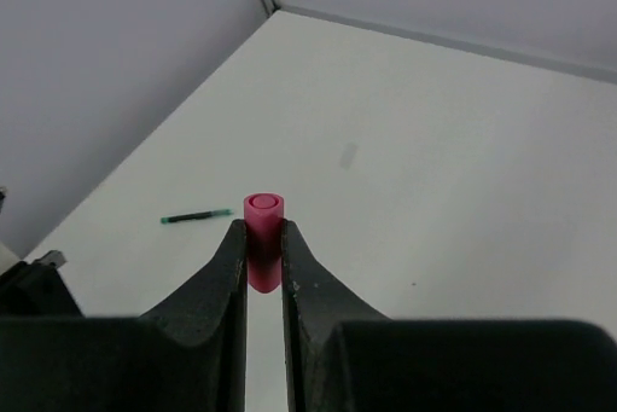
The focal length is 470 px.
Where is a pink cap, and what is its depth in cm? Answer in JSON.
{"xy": [263, 209], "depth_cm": 13.8}
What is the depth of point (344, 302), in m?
0.085
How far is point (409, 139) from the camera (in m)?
0.643
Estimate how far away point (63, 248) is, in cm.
75.1
